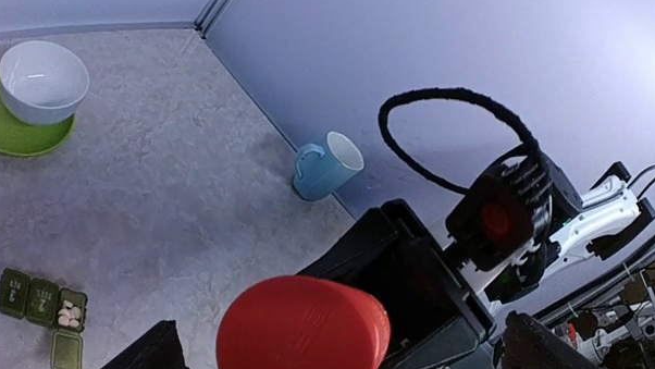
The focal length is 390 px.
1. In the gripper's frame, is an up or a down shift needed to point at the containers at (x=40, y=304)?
down
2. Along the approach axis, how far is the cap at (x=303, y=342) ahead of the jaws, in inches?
0.3 inches
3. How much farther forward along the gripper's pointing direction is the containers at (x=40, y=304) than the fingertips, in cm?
10.6 centimeters
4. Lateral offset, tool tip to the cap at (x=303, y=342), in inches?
0.5 inches left
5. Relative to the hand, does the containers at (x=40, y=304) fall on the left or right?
left
